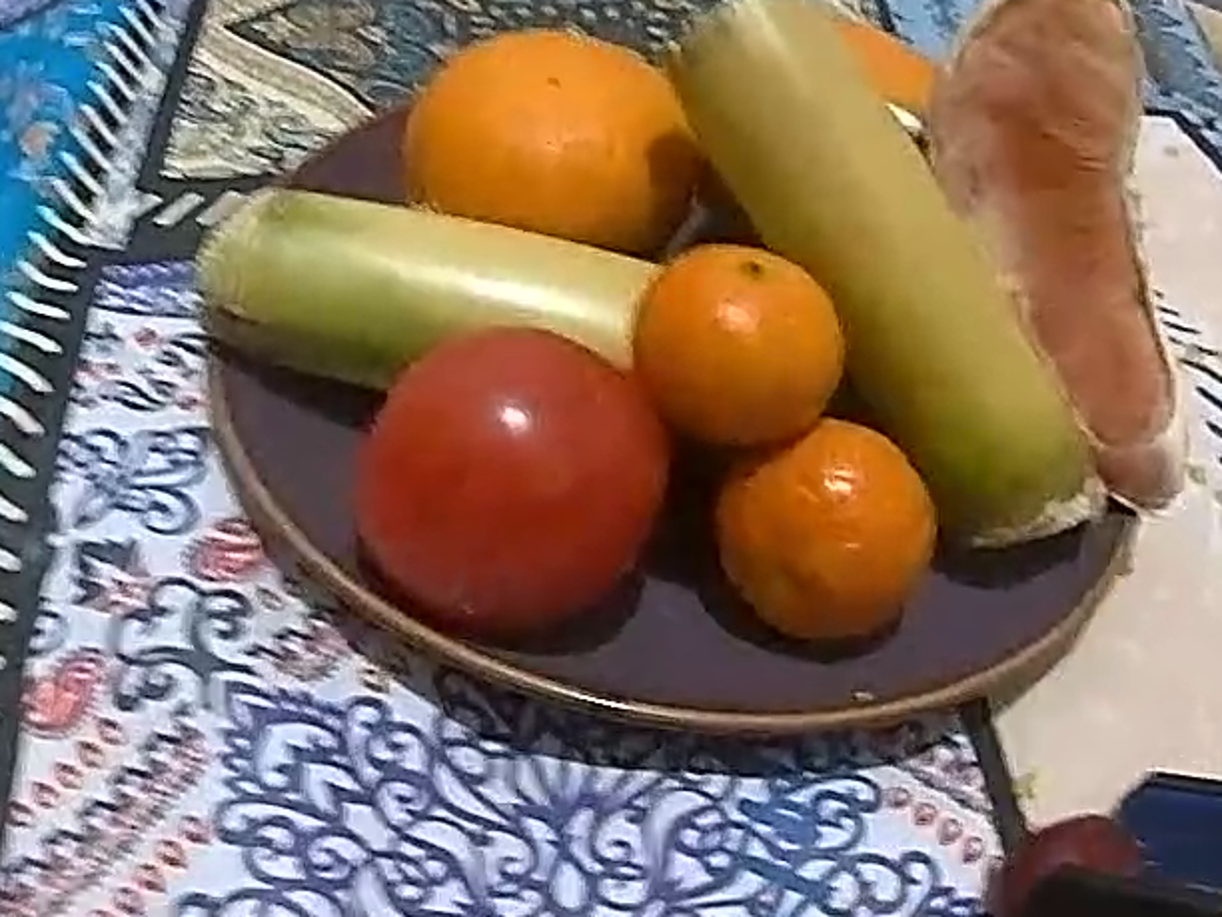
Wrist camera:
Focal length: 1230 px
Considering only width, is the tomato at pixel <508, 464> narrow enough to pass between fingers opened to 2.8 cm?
no

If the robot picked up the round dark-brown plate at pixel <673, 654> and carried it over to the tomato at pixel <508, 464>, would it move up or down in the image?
up

